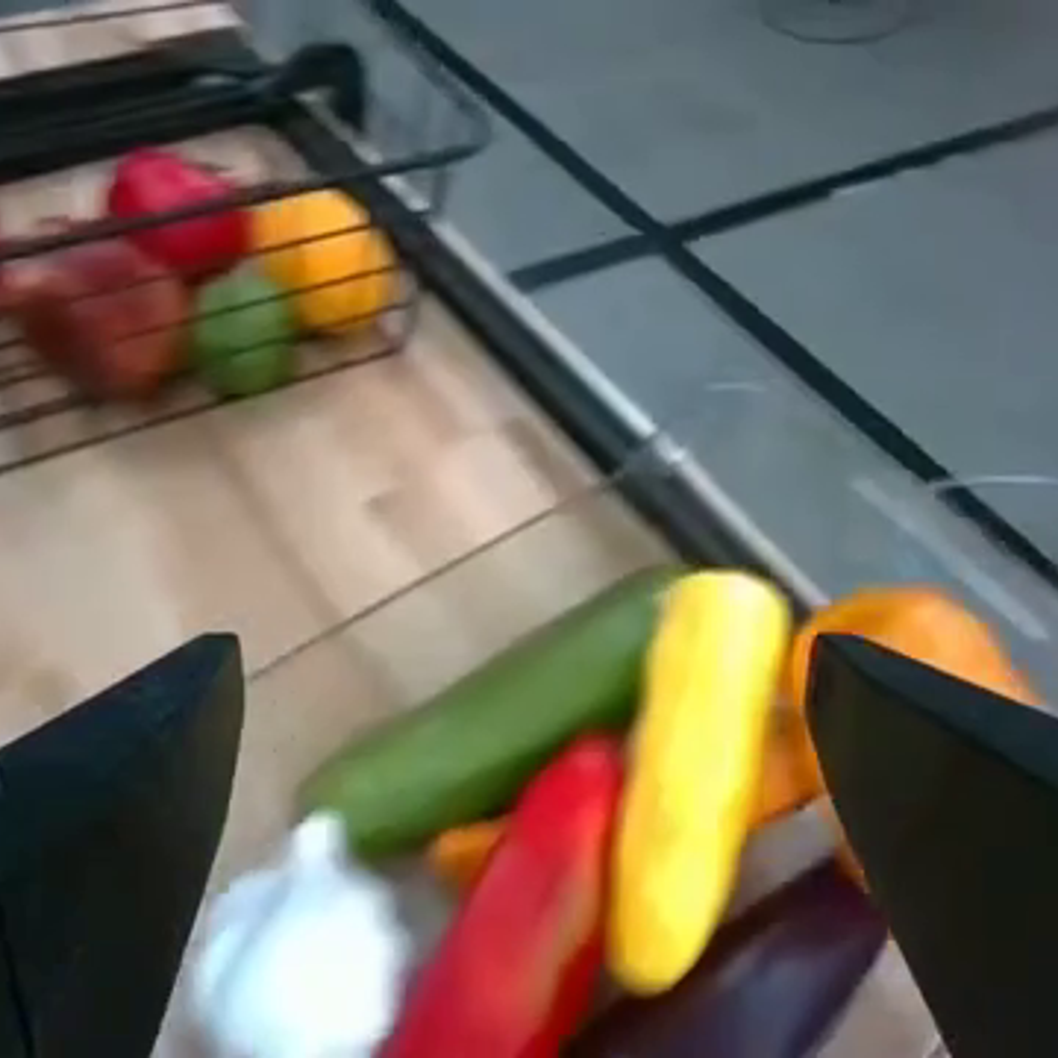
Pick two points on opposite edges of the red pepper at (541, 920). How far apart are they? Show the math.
Actual span ≈ 3.7 cm
Edge pixels: (476, 883), (601, 955)
Span in the image = √((601 − 476)² + (955 − 883)²) = 144 px
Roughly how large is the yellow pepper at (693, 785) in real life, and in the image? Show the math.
Actual span ≈ 12.0 cm
Edge pixels: (661, 988), (728, 570)
Span in the image = √((728 − 661)² + (988 − 570)²) = 423 px
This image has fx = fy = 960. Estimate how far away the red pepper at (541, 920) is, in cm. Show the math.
Distance = focal length × actual span / span in the image = 960 × 3.7 / 144 = 24.7 cm
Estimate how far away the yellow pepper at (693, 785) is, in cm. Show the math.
Distance = focal length × actual span / span in the image = 960 × 12.0 / 423 = 27.2 cm
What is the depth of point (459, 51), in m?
2.428
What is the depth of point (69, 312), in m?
0.373
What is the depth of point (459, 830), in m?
0.288
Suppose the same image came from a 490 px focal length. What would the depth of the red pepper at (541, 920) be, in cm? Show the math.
Distance = focal length × actual span / span in the image = 490 × 3.7 / 144 = 12.6 cm
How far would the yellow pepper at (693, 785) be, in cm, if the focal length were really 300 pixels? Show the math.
Distance = focal length × actual span / span in the image = 300 × 12.0 / 423 = 8.5 cm
